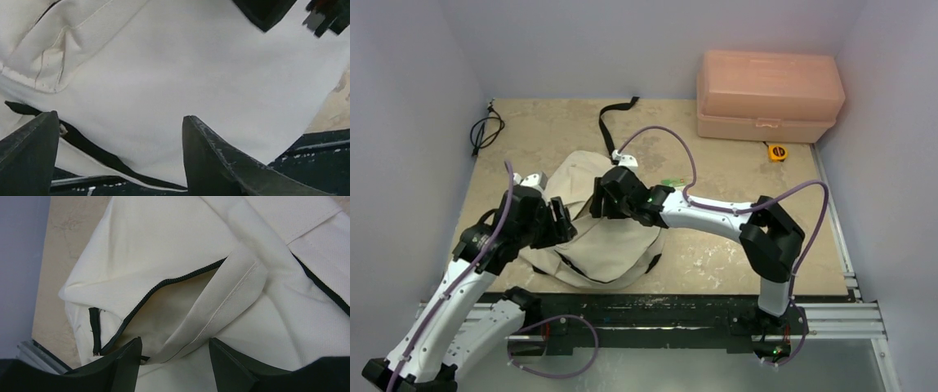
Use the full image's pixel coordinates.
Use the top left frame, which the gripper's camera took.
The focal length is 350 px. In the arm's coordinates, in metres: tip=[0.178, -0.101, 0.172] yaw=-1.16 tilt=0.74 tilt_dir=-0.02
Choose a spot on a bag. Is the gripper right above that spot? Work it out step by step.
Bag: at (179, 51)
Spot straight below the gripper: (80, 79)
Offset right in the picture ≈ 0.066 m
Offset up in the picture ≈ 0.015 m
Picture right, in the arm's axes = (cos(yaw), sin(yaw)) = (cos(-1.16), sin(-1.16)) = (0.399, -0.917)
Picture up, in the arm's axes = (-sin(yaw), cos(yaw)) = (0.917, 0.399)
Move = offset right × picture right + offset up × picture up = 0.066 × (0.399, -0.917) + 0.015 × (0.917, 0.399) = (0.040, -0.055) m
Goal = tip + move = (0.178, -0.101) + (0.040, -0.055) = (0.218, -0.156) m
Length of the move = √(0.040² + (-0.055)²) = 0.068 m
Lined up (within 0.02 m)? 0.068 ≥ 0.02, so no
